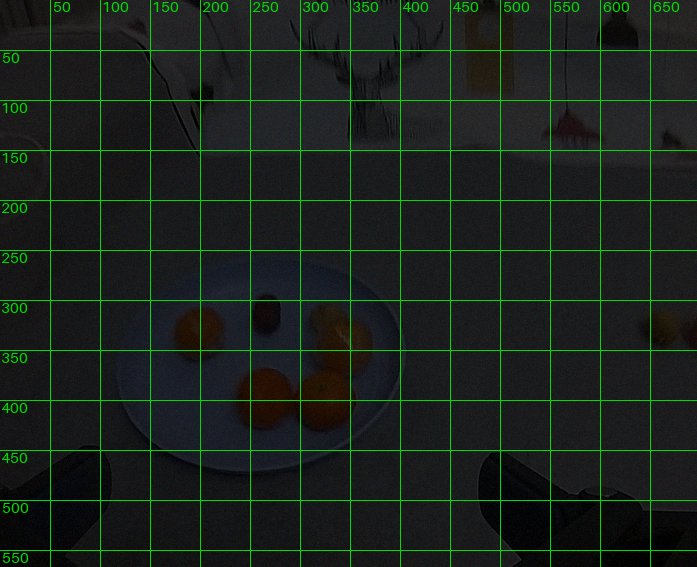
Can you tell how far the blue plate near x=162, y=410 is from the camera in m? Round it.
0.38
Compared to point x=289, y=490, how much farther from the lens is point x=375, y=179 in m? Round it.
0.27
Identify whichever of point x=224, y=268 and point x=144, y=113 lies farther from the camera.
point x=144, y=113
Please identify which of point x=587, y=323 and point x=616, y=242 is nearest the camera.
point x=587, y=323
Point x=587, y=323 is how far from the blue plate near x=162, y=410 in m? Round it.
0.33
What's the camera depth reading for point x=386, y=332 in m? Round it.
0.41
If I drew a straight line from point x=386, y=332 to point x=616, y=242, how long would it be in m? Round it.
0.26
